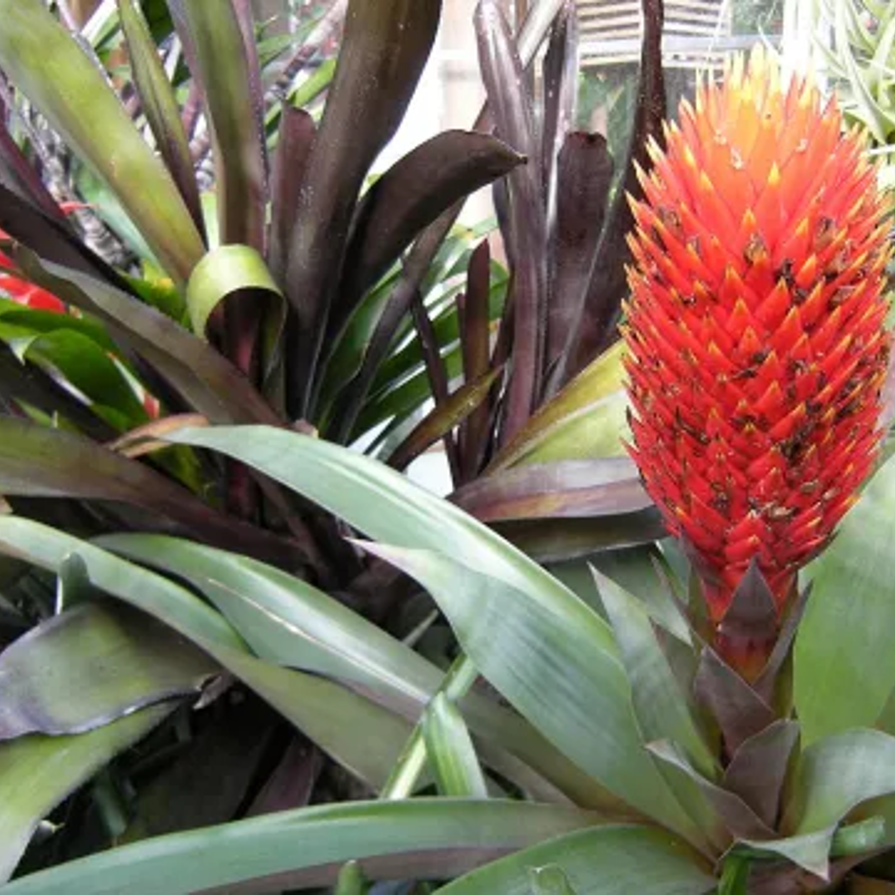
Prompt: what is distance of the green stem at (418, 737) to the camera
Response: Depth: 48.6 cm.

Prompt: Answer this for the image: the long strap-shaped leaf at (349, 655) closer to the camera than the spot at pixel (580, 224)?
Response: yes

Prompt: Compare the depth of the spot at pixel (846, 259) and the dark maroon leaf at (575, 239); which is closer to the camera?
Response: The spot at pixel (846, 259) is the nearer one.

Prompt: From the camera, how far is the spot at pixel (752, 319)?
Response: 38.0 cm.

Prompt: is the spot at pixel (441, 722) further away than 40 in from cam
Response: no

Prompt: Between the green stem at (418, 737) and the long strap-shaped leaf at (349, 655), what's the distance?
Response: approx 5.6 cm

